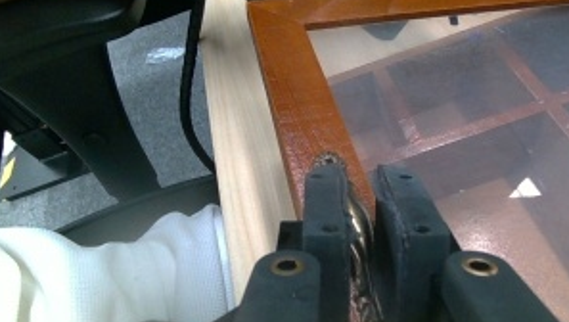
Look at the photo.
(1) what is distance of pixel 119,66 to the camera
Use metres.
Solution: 1.699 metres
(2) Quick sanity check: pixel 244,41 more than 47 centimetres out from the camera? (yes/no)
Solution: No
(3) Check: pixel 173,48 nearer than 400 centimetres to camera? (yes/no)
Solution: Yes
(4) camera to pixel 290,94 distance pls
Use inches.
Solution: 6.7 inches
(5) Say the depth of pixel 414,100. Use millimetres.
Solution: 178 millimetres
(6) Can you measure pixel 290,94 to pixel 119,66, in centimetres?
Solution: 169.2 centimetres
